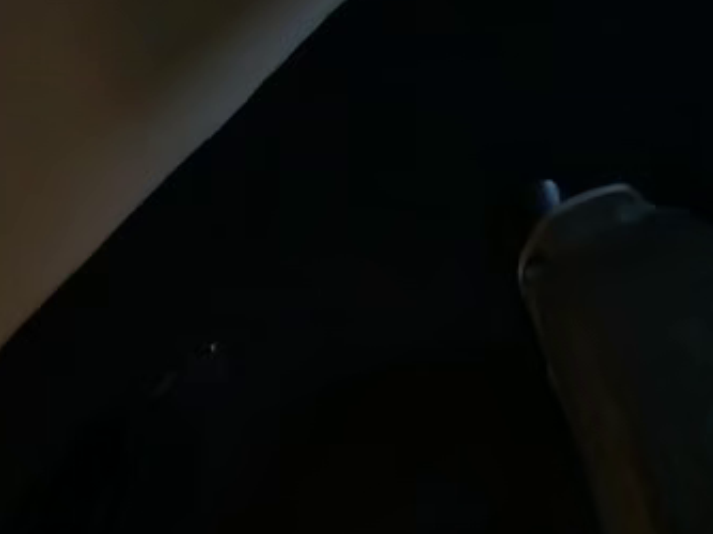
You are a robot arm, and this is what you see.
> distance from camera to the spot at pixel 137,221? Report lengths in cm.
66.3
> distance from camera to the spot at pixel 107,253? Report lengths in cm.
67.0
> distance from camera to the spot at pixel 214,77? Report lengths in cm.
64.0
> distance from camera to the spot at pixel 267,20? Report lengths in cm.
62.9
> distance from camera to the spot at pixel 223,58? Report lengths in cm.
63.8
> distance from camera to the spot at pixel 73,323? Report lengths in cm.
68.1
